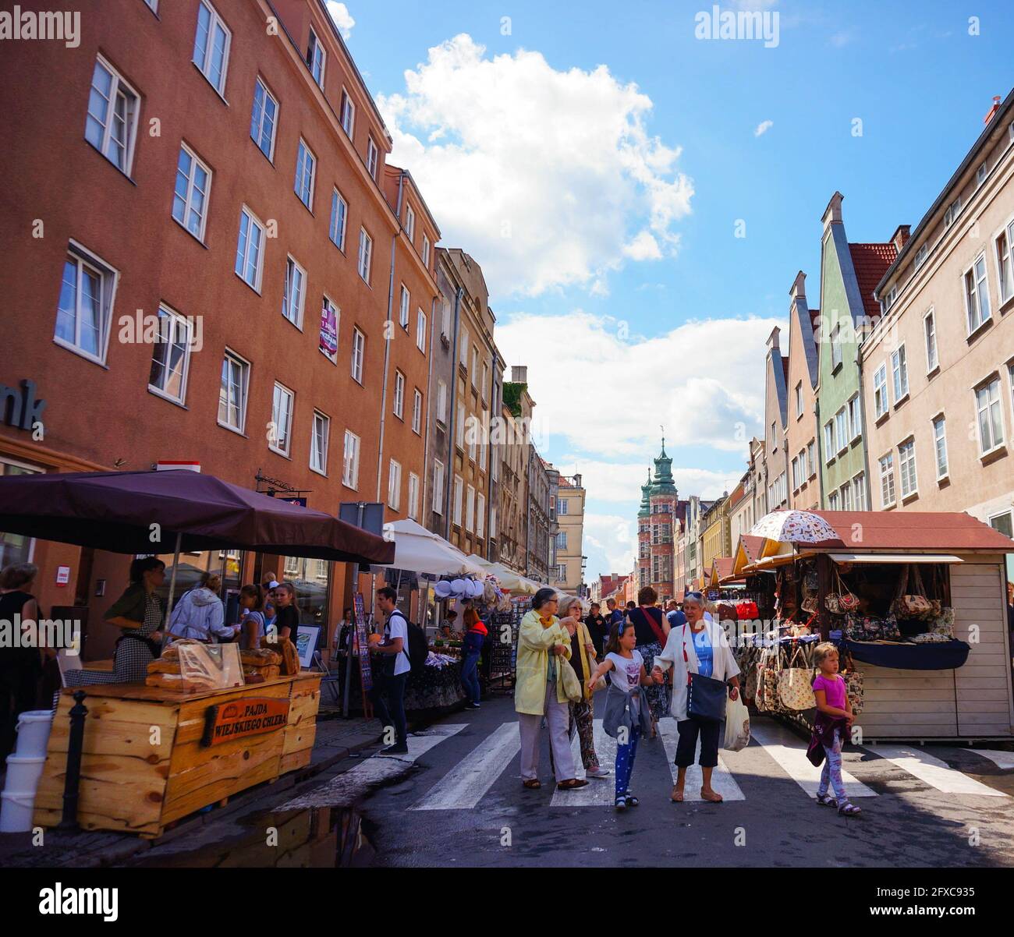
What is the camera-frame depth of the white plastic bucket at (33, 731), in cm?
578.9
